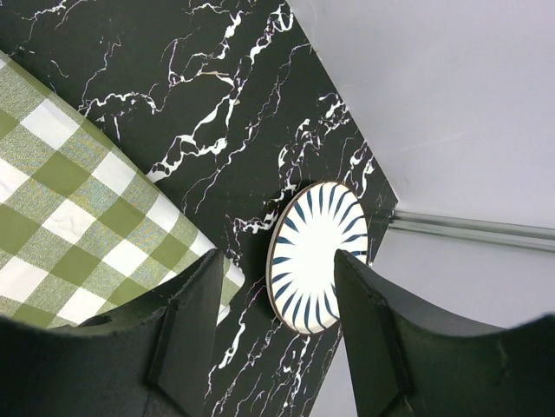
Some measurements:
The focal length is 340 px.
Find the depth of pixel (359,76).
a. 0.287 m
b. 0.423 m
b
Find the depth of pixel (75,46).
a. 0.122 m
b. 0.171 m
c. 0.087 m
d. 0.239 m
d
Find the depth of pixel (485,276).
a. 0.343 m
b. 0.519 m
b
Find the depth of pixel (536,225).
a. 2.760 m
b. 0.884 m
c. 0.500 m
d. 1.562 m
c
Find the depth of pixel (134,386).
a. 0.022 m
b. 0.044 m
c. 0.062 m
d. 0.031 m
c
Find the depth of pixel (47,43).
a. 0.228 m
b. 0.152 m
a
